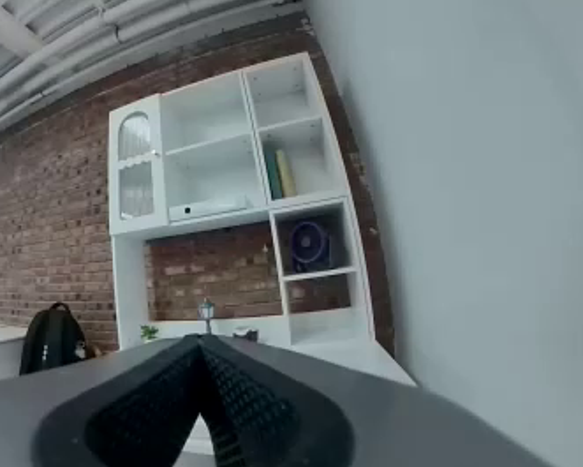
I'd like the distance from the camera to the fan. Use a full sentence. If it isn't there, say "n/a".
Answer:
The depth of the fan is 104 centimeters.
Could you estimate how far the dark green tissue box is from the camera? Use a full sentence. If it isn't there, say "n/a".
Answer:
n/a
